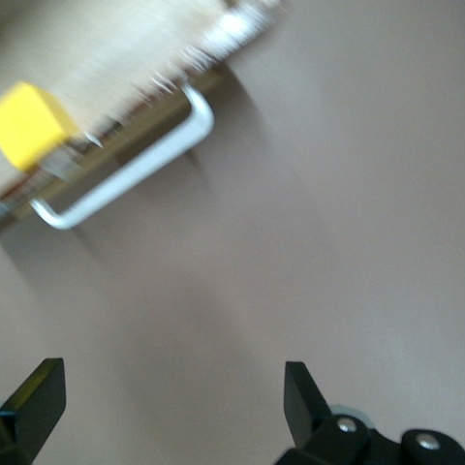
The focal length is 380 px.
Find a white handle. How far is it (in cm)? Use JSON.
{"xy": [197, 126], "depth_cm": 30.1}
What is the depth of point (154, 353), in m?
0.477
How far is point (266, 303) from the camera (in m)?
0.460
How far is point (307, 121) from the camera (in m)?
0.429
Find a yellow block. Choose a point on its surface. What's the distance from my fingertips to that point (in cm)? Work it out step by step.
Where the fingertips would meet: pixel (178, 370), depth ≈ 16.4 cm
Yellow block: pixel (27, 121), depth ≈ 28.7 cm
Forward = object depth - fingertip depth = 28.7 - 16.4 = 12.3 cm
Right of the fingertips ≈ -12.4 cm
Down from the fingertips ≈ -14.6 cm
Straight-line distance = √(forward² + right² + down²) = √(12.3² + (-12.4)² + (-14.6)²) = 22.8 cm
